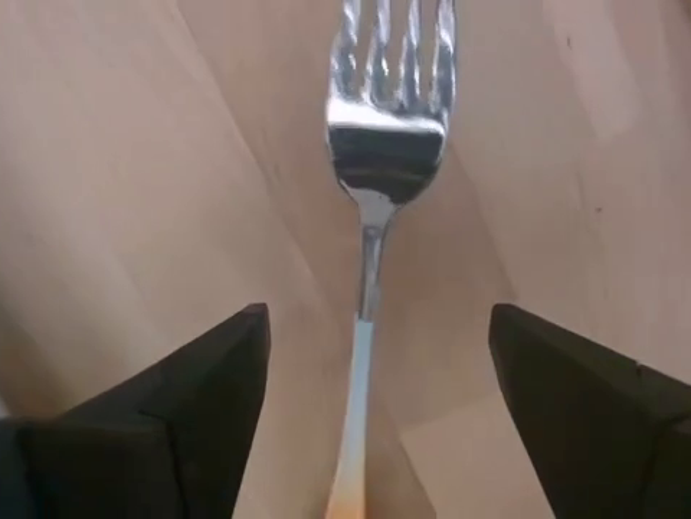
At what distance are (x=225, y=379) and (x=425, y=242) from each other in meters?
0.07

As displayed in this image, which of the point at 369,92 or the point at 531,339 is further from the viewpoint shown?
the point at 369,92

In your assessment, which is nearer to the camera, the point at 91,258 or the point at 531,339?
the point at 531,339

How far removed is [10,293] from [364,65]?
119 millimetres

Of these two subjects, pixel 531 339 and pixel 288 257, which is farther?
pixel 288 257

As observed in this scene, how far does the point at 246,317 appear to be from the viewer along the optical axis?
99 mm

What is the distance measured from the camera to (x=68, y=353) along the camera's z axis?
0.446ft

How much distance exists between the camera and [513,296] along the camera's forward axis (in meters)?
0.13

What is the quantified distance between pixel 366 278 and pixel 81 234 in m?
0.08

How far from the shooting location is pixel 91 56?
0.393 feet

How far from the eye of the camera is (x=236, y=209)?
126mm

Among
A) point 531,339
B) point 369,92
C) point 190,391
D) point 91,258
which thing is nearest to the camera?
point 190,391

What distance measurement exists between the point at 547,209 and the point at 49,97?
0.448 feet

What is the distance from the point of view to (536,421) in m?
0.09

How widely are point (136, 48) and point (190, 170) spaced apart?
0.03 m

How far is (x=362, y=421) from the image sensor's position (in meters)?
0.14

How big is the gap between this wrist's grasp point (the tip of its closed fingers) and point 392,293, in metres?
0.02

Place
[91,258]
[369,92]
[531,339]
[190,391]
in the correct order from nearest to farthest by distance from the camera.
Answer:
1. [190,391]
2. [531,339]
3. [369,92]
4. [91,258]

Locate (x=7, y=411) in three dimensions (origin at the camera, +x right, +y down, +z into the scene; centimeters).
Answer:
(-10.4, 4.7, 13.9)

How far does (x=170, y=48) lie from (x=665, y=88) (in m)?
0.13

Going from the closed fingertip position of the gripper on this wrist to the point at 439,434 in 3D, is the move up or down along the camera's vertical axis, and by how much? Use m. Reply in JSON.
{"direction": "down", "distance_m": 0.033}

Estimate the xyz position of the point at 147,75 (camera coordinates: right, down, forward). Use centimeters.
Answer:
(-5.2, -4.8, 12.0)

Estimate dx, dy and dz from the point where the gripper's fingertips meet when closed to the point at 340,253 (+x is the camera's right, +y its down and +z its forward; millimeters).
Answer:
(-9, -20, 18)

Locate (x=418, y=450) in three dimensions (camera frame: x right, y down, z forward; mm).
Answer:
(21, 56, 138)

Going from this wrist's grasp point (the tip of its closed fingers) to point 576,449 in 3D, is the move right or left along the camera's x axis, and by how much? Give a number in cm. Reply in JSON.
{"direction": "right", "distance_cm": 3.0}

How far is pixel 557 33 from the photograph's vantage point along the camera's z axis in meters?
0.12

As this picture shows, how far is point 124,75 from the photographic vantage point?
120mm
